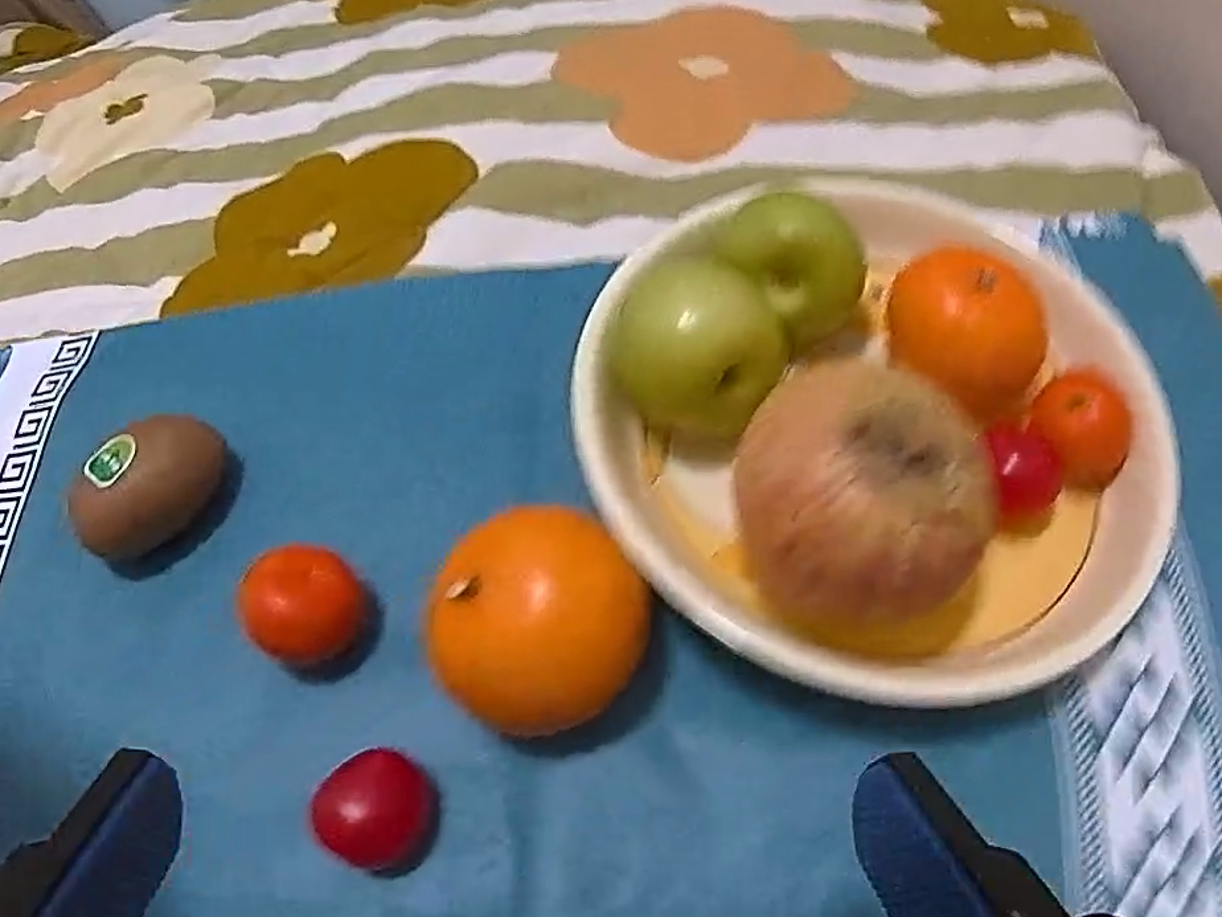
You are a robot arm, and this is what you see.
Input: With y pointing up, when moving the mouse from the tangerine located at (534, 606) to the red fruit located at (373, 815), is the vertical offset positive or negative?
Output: negative
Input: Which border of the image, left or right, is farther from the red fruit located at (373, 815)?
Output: right
